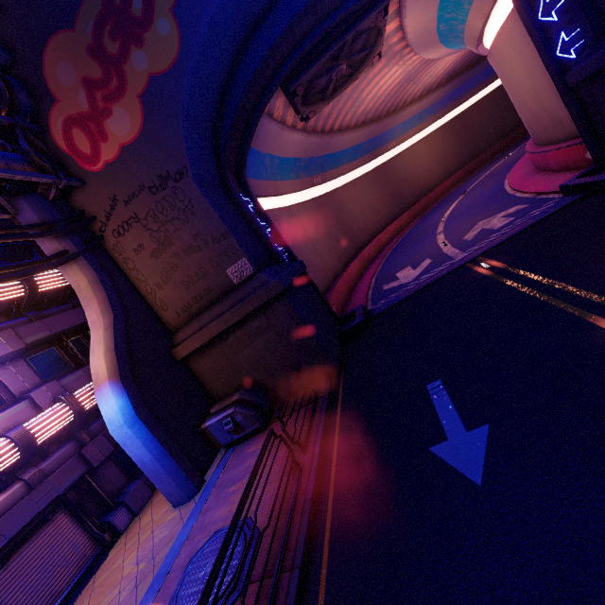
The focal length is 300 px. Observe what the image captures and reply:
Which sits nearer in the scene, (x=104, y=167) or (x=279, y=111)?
(x=104, y=167)

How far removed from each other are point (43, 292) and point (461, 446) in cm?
1479

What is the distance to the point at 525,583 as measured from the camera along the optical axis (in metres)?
3.29

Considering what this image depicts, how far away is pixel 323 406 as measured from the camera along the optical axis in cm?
911

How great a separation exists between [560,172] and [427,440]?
1741 cm

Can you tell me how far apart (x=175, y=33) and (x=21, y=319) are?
11.1 m

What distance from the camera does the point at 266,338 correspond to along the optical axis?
36.4 feet

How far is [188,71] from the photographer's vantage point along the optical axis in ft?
31.2

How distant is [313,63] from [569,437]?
16.2 meters

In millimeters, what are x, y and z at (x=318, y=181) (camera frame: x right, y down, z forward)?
(1397, -10880, 27094)

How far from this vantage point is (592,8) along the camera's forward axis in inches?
371

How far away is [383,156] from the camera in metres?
37.2

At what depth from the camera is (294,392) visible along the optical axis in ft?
37.7

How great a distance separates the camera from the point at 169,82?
9.70 m

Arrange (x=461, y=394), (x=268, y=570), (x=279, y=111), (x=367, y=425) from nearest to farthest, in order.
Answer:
(x=268, y=570)
(x=461, y=394)
(x=367, y=425)
(x=279, y=111)

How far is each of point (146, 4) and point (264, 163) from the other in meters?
9.40

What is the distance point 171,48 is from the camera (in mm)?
9422

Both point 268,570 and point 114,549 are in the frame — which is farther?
point 114,549

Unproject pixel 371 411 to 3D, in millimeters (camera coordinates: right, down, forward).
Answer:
(1781, 2799, 7754)

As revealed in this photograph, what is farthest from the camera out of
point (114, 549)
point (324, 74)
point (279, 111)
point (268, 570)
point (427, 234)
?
point (427, 234)

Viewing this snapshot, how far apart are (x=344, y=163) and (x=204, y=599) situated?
109 ft

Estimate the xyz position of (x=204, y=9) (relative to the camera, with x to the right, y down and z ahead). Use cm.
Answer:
(-291, -869, 898)
